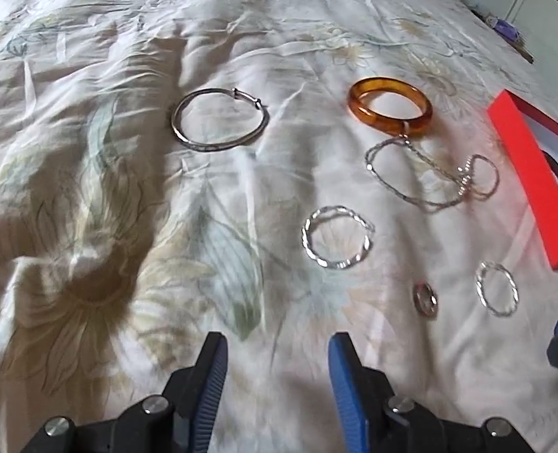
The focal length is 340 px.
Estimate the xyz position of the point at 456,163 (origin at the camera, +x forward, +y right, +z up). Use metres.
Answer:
(0.260, 0.153, 0.057)

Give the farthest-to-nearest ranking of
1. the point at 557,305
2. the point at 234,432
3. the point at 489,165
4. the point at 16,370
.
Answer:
the point at 489,165 → the point at 557,305 → the point at 234,432 → the point at 16,370

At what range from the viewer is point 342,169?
22.5 centimetres

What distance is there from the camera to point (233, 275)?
16.6 cm

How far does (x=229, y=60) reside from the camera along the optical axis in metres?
0.273

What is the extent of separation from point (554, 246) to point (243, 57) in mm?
319

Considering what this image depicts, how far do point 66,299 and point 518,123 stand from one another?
0.394 m

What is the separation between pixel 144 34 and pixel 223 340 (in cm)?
28.0

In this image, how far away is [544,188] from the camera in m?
0.233

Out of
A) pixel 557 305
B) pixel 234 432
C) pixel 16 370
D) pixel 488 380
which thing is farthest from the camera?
pixel 557 305

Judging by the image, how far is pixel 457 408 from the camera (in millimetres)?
151

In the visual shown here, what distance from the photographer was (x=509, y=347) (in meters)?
0.176

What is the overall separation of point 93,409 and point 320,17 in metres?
0.464

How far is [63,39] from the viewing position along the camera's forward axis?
9.70 inches

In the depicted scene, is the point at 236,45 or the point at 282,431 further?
the point at 236,45

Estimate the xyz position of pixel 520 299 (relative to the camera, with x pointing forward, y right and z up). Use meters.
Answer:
(0.198, 0.180, -0.050)

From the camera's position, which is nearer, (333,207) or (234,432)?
(234,432)

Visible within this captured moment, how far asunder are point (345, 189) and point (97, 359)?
0.173m

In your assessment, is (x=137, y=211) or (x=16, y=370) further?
(x=137, y=211)

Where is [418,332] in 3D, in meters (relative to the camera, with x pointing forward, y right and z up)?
(0.172, 0.079, -0.059)

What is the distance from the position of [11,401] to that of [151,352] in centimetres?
6.9

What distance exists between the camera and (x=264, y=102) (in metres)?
0.249

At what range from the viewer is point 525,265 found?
216 mm
